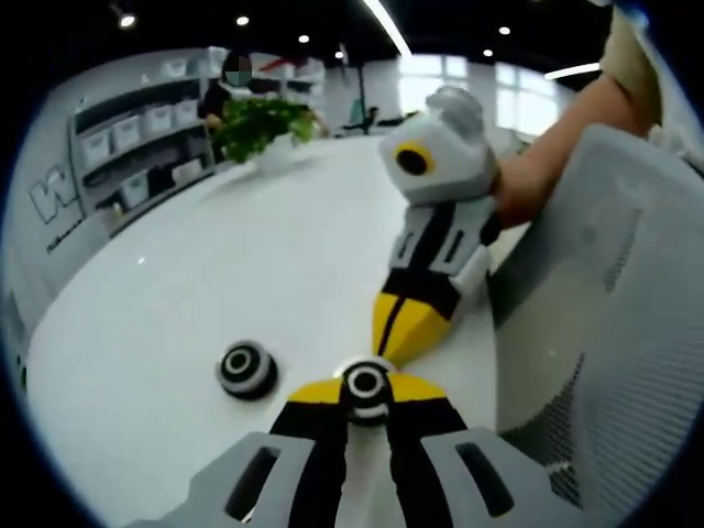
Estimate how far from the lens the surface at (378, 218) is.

Its depth is about 33.3 centimetres.

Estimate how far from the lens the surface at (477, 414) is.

Its depth is about 11.1 centimetres.

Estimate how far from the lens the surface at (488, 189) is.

Its depth is about 14.2 centimetres.

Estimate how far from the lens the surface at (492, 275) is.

Its depth is about 21.8 centimetres.

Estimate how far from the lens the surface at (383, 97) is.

Its depth is about 388.2 centimetres.

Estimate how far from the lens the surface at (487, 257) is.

Its depth is about 13.2 centimetres.

